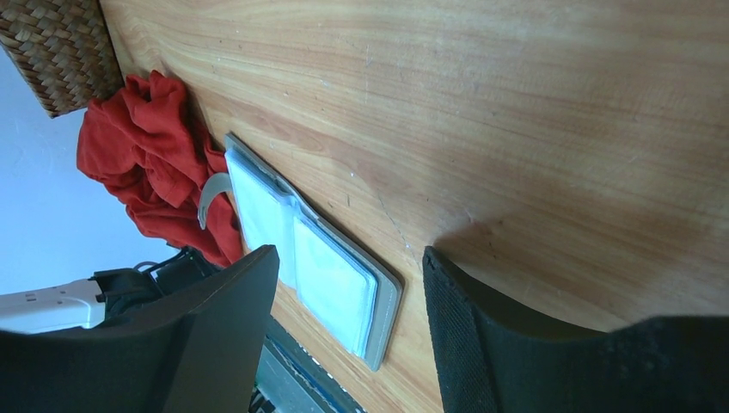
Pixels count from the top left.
### How far away from the fingertips is the red cloth near 162,138?
213 mm

### How far does the arm still need to advance before the fingertips are even with the wicker basket near 54,34?
241 mm

### What lateral offset separates the wicker basket near 54,34 from the gripper's fingertips?
Left by 265 mm

